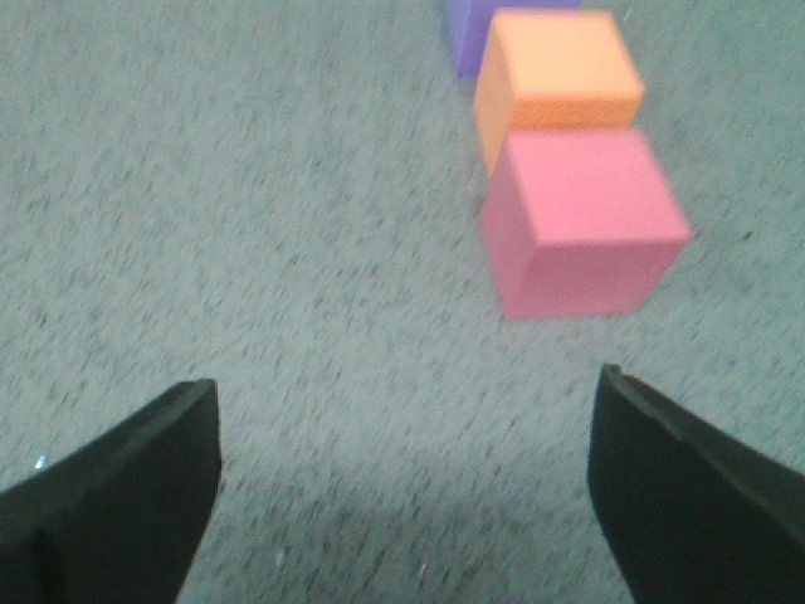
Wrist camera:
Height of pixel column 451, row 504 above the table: 0 mm
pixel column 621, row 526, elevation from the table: 129 mm
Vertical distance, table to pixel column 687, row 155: 0 mm
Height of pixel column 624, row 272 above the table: 36 mm
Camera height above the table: 231 mm
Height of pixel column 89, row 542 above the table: 153 mm
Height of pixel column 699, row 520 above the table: 150 mm
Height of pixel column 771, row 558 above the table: 161 mm
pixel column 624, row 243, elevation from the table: 56 mm
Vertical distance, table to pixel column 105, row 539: 150 mm
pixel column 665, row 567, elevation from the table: 139 mm
